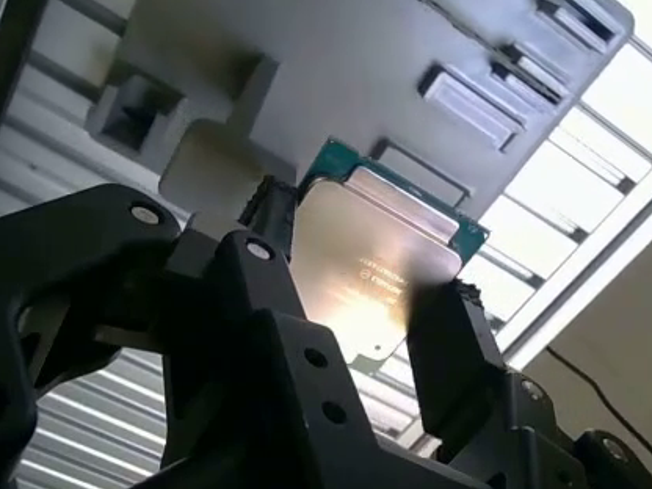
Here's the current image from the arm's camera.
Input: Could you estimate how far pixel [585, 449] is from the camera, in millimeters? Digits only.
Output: 107
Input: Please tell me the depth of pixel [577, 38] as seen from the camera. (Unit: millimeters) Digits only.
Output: 314
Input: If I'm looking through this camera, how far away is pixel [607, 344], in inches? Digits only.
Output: 55.4
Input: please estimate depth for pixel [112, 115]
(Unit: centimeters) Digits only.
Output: 31.2
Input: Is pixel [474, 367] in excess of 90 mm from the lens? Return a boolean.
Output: True
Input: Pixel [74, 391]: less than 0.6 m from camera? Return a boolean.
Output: True
